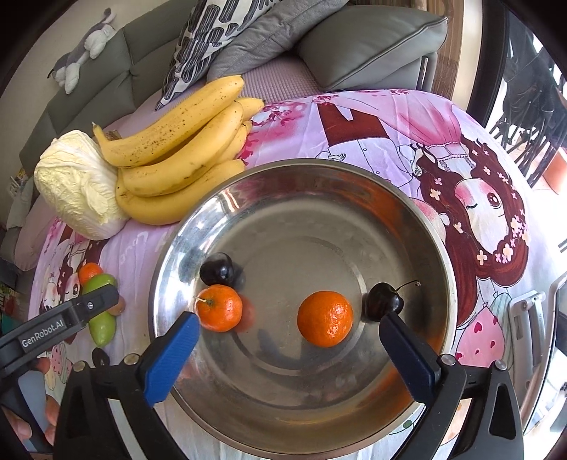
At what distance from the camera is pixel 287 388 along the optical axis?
0.456 feet

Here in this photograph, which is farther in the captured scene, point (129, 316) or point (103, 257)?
point (103, 257)

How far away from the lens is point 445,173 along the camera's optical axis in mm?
182

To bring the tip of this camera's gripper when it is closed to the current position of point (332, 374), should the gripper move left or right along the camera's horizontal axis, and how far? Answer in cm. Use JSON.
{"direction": "right", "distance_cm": 3.2}

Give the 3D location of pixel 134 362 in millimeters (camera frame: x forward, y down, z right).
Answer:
(60, 44, -59)

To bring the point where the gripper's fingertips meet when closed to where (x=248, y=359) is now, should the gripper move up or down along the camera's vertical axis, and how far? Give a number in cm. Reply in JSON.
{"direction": "down", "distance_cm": 4.9}

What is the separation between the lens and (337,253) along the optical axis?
17.6 centimetres

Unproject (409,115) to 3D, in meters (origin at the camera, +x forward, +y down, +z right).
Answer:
(0.235, -0.194, 0.177)

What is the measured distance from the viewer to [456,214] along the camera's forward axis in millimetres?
161

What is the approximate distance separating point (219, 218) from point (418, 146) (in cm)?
24.2

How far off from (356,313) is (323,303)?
3.9 centimetres

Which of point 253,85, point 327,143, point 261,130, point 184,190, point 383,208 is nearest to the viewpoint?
point 383,208

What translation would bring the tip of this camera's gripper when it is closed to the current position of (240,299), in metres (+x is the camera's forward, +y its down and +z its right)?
(0.032, 0.002, -0.037)

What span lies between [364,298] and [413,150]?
185mm

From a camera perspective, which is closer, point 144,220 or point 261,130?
point 144,220

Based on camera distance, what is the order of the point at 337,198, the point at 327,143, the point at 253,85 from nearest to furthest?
the point at 337,198
the point at 327,143
the point at 253,85

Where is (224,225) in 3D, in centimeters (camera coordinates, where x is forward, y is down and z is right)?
(19.8, -2.3, -6.0)

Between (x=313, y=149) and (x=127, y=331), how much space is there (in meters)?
0.298

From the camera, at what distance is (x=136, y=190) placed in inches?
7.50

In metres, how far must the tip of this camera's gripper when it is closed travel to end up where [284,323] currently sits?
0.038

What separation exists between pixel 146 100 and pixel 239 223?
89.0 centimetres

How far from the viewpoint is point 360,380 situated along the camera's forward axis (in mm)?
131

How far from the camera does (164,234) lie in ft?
0.740

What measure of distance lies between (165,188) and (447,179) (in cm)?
29.8

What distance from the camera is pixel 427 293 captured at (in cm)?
13.3

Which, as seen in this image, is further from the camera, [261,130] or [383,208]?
[261,130]

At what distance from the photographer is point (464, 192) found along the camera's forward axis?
167mm
